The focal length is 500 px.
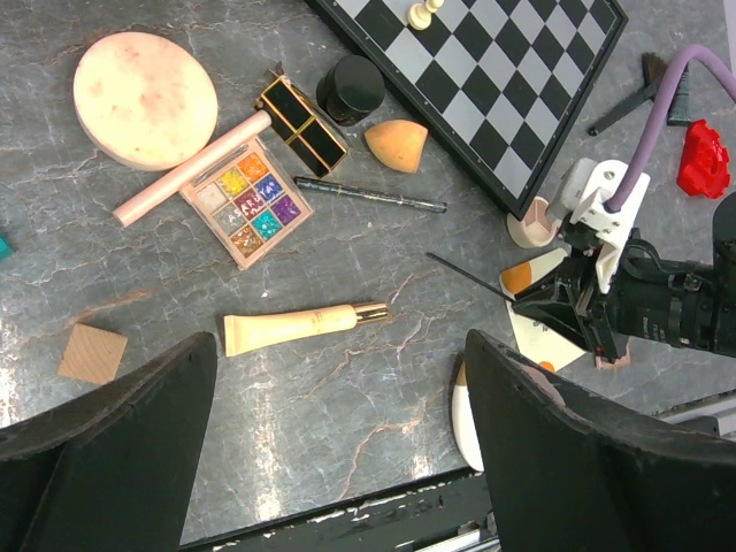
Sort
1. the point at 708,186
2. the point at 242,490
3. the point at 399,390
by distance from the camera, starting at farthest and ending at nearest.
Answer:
1. the point at 708,186
2. the point at 399,390
3. the point at 242,490

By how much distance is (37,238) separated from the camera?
11.38 inches

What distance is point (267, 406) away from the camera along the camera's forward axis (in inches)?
13.86

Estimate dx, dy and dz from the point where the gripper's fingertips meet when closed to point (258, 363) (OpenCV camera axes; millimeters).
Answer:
(-70, 44, 202)

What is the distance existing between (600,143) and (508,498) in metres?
0.553

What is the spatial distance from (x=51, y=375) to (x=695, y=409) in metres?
0.681

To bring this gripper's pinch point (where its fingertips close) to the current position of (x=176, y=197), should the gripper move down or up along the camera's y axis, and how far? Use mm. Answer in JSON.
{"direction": "up", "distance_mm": 73}

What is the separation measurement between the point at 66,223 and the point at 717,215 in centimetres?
37.1

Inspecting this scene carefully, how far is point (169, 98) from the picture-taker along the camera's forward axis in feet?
1.058

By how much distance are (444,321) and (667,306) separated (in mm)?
169

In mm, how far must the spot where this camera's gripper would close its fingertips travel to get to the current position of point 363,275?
253

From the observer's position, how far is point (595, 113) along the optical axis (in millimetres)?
571

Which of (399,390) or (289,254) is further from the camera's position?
(399,390)

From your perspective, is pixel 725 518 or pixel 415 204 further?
pixel 415 204

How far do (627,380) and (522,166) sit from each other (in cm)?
27.3

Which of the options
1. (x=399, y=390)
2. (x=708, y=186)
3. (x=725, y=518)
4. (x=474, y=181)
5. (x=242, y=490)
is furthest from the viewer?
(x=708, y=186)

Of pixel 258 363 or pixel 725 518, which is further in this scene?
pixel 258 363

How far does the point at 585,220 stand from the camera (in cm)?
29.2

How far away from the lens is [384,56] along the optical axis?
404 millimetres

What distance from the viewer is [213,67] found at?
352mm

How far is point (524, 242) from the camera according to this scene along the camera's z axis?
19.01 inches

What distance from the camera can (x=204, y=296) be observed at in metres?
0.336

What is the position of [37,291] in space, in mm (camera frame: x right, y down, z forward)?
(-199, 9, 287)

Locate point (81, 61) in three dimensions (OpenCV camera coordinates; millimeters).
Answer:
(-178, -133, 298)

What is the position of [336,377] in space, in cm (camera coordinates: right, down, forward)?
(-2.5, 7.8, 38.1)

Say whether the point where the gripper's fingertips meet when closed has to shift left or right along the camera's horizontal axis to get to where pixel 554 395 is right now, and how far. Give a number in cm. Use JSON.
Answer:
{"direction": "right", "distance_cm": 4.4}

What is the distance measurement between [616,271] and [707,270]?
5.1 cm
